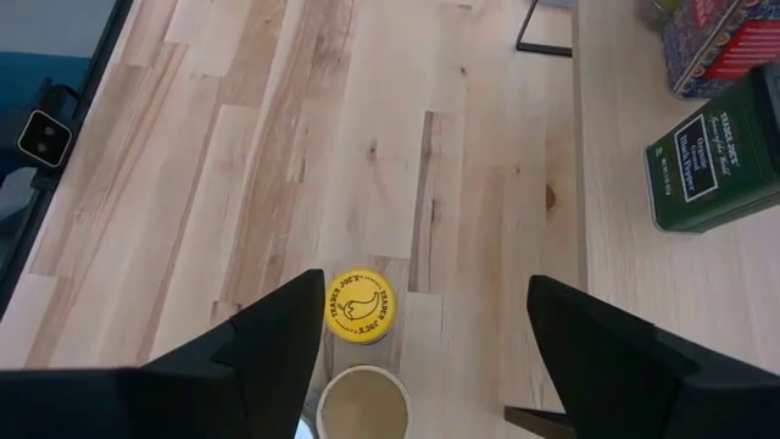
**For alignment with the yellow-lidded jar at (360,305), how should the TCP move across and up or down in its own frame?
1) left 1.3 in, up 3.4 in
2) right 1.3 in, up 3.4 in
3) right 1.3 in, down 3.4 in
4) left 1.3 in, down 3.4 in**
4

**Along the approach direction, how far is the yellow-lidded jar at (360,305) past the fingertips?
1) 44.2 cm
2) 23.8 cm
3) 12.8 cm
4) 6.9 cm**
3

